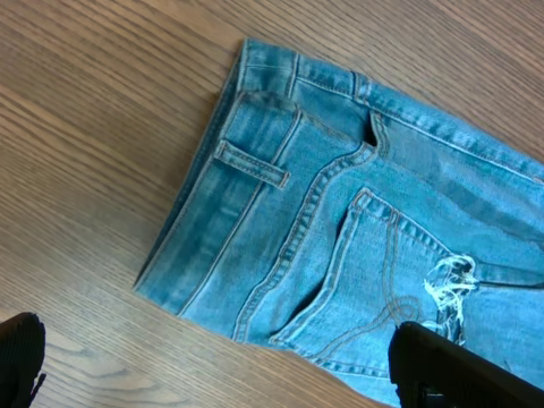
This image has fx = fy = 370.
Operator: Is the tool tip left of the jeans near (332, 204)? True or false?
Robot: true
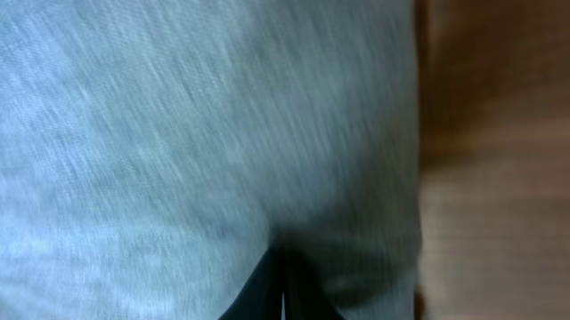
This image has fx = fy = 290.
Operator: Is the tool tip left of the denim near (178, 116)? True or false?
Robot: false
